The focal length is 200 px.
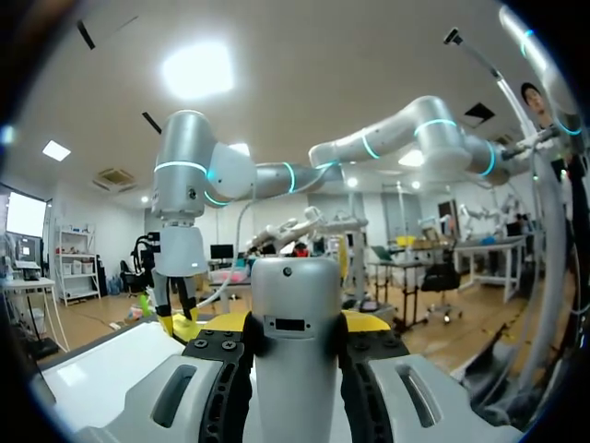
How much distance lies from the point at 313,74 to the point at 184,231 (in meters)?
2.06

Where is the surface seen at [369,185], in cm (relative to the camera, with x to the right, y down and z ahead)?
(176.3, -107.2, 466.0)

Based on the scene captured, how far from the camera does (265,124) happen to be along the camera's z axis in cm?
239.4

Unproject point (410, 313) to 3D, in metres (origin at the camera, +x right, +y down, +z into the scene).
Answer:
(1.371, 1.050, 1.968)

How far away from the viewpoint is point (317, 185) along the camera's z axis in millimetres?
612

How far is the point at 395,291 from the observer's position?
3041mm

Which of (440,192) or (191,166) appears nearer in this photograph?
(191,166)

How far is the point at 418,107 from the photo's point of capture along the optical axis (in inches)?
13.46

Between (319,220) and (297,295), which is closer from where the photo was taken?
(297,295)

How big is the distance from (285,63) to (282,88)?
0.37m

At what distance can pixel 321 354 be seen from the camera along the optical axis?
8.4cm

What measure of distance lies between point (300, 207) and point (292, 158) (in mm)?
1733

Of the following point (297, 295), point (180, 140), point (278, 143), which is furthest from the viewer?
point (278, 143)

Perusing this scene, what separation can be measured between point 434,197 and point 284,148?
4.41 metres

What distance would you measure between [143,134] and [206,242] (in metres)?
3.19

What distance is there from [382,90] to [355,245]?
1879mm

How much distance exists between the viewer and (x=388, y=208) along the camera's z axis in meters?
4.81

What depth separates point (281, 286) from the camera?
0.09 metres

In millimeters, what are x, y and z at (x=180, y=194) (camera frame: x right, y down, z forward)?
(-182, -52, 256)

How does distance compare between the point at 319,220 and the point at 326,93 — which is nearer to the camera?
the point at 319,220

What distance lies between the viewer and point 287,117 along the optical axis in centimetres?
229.6

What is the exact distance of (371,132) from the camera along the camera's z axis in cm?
47.7

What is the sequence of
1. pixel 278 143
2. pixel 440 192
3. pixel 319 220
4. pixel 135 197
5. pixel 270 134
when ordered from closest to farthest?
1. pixel 319 220
2. pixel 270 134
3. pixel 278 143
4. pixel 135 197
5. pixel 440 192
